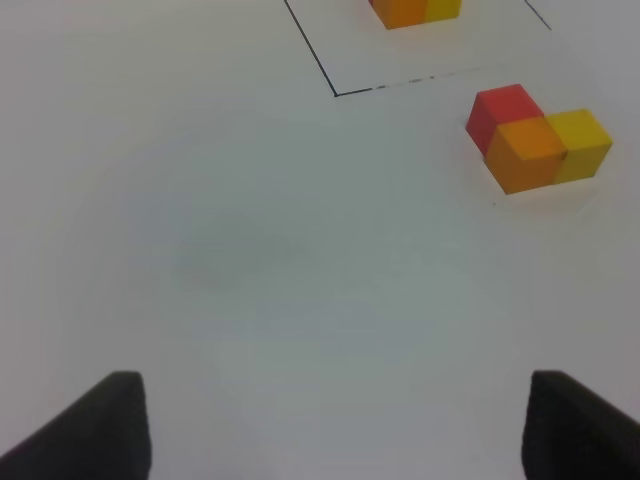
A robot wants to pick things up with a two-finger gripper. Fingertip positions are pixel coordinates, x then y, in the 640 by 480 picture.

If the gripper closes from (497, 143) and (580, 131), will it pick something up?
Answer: No

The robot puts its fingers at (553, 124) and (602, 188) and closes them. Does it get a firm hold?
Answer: Yes

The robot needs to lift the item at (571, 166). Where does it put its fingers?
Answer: [[500, 188], [606, 168]]

